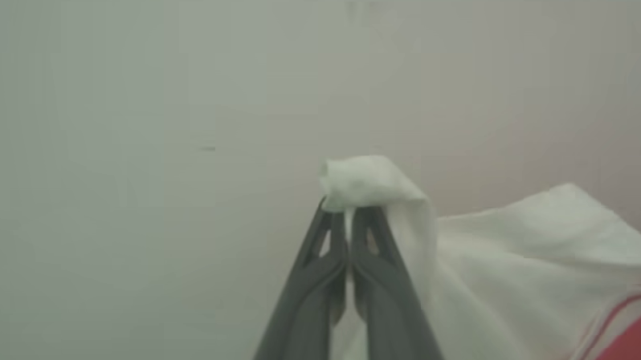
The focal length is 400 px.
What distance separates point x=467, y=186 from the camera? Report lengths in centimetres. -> 29.5 cm
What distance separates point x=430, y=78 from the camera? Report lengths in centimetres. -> 26.2 cm
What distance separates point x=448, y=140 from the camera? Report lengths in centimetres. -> 28.0 cm
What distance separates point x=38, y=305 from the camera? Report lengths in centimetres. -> 36.6 cm
